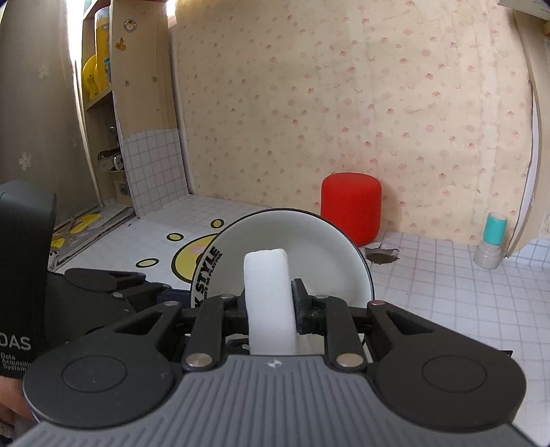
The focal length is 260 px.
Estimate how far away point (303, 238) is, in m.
0.161
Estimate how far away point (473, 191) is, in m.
0.255
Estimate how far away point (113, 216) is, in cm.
45.7
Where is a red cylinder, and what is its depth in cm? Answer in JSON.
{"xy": [350, 196], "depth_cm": 28.4}
